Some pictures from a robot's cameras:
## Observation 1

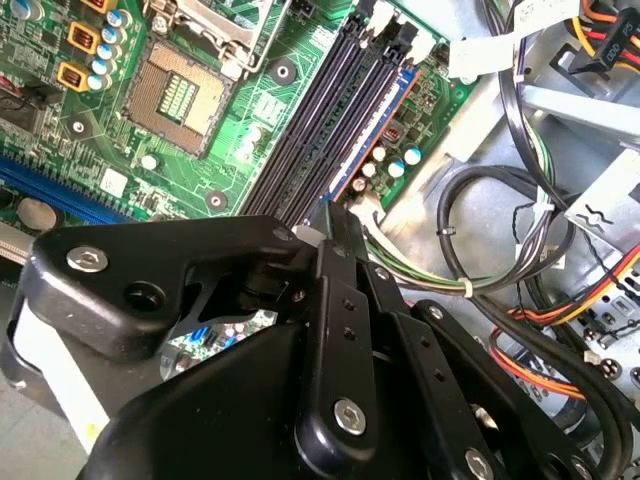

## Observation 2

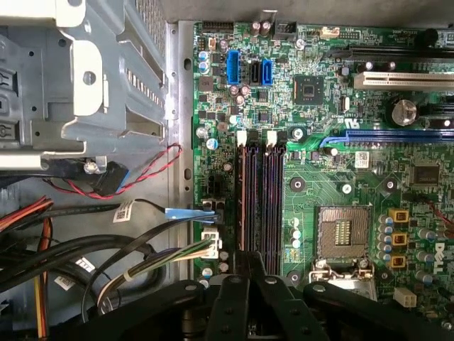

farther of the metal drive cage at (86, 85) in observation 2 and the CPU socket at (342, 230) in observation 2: The CPU socket
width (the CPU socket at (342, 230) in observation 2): 41 mm
